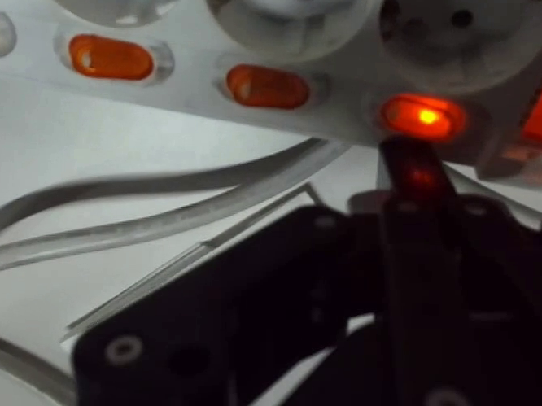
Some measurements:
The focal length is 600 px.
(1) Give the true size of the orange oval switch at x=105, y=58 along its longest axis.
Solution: 0.022m
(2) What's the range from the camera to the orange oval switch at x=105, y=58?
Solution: 0.152m
